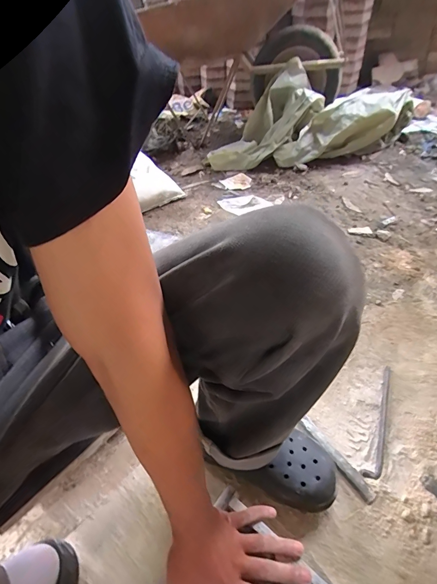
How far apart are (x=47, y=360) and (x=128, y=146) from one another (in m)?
0.256

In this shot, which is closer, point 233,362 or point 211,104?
point 233,362

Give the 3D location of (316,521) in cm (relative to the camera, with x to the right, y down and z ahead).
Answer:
(15.8, 36.9, 53.7)

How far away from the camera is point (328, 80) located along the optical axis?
138.7cm

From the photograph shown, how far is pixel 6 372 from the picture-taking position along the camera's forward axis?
34.6 centimetres

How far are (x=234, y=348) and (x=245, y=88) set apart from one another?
197.6cm

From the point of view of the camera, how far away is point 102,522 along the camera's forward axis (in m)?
0.564

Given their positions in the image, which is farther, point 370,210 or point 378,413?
point 370,210

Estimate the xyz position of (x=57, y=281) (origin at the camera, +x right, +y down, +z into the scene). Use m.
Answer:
(-0.100, -0.007, 0.206)

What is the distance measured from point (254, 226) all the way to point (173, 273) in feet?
0.230

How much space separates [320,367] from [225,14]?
1359mm

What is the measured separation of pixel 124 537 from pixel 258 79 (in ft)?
5.358

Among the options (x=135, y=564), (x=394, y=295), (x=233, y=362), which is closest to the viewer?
(x=233, y=362)

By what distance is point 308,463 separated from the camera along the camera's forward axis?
0.539 m

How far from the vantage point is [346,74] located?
64.67 inches

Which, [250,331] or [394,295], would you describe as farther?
[394,295]

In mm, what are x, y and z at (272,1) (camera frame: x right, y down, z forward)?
(171, -924, 1062)

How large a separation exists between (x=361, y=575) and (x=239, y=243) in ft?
1.803

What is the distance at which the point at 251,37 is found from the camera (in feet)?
3.827

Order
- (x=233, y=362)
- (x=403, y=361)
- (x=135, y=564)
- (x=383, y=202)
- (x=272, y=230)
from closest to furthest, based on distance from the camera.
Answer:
(x=272, y=230) → (x=233, y=362) → (x=135, y=564) → (x=403, y=361) → (x=383, y=202)

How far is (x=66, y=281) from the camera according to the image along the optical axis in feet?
0.671

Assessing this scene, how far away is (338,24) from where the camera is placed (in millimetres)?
1339

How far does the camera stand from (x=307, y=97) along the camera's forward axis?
4.016ft
